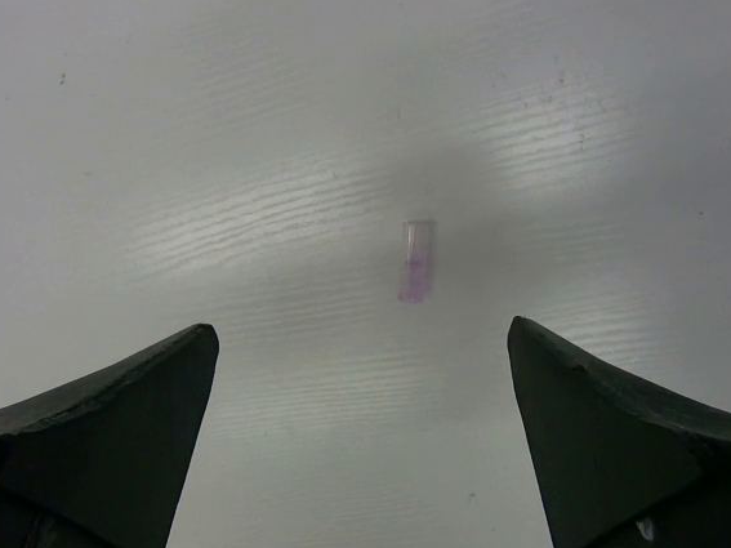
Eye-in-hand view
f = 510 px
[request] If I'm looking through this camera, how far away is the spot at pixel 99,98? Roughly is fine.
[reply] About 27 cm
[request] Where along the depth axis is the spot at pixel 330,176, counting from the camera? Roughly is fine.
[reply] About 25 cm
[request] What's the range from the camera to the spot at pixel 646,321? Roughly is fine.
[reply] About 24 cm
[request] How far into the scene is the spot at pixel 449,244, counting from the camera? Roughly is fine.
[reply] About 25 cm
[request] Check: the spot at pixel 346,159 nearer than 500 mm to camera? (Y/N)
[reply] Y
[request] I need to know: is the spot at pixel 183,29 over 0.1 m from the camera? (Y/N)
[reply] Y
